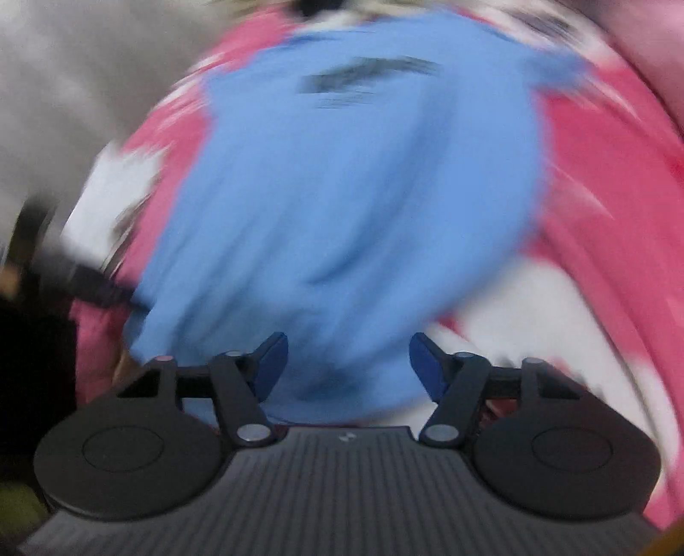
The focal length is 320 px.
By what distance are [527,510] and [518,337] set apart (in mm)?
182

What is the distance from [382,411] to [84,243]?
2.104 feet

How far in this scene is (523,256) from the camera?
0.216 meters

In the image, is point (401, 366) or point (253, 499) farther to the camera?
point (401, 366)

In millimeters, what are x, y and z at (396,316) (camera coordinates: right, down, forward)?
(32, 24, 218)

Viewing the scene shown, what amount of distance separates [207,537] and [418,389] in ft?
0.601

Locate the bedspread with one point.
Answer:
(526, 325)

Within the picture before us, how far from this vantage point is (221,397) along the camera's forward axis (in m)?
0.070

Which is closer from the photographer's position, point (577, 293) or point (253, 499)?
point (253, 499)

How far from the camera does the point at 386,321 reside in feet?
0.718

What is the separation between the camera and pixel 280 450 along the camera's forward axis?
5.4 cm

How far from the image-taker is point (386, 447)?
0.055 metres

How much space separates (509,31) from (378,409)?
572mm

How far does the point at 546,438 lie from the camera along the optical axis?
0.050 metres

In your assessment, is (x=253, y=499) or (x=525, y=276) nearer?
(x=253, y=499)

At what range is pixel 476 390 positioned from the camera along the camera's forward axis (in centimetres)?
7.5

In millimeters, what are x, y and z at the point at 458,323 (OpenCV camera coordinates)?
(77, 30, 215)

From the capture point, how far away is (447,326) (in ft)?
0.703
